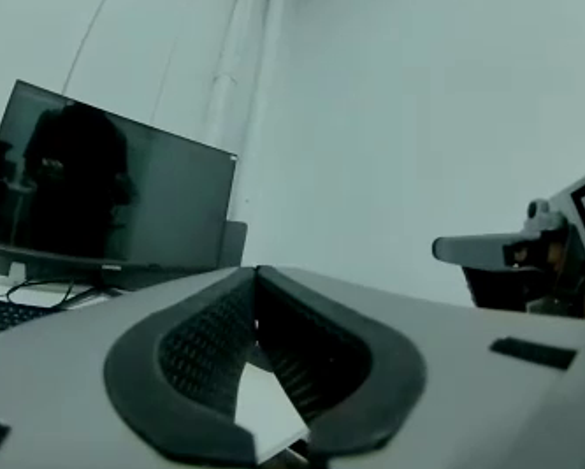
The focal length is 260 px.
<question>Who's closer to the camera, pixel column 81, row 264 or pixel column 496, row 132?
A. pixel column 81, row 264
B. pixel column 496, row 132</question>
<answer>A. pixel column 81, row 264</answer>
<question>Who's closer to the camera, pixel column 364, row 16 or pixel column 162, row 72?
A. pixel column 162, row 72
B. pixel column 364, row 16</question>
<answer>A. pixel column 162, row 72</answer>
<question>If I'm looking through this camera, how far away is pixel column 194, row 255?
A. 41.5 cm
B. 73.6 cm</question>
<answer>B. 73.6 cm</answer>
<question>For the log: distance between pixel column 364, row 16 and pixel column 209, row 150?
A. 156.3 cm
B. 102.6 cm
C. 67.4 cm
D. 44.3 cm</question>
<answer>B. 102.6 cm</answer>
